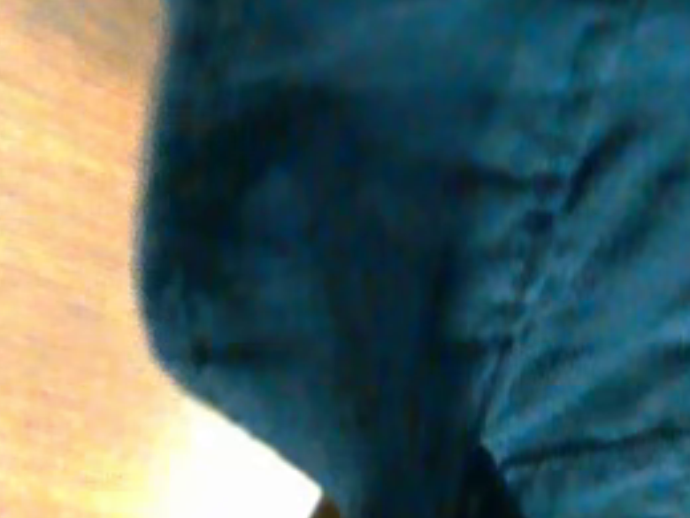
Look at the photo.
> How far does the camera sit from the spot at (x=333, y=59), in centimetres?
Around 15.1 cm.
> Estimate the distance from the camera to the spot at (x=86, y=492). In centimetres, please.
Roughly 23.4 cm.
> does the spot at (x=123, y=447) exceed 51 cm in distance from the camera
No.
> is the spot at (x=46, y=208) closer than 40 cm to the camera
Yes.
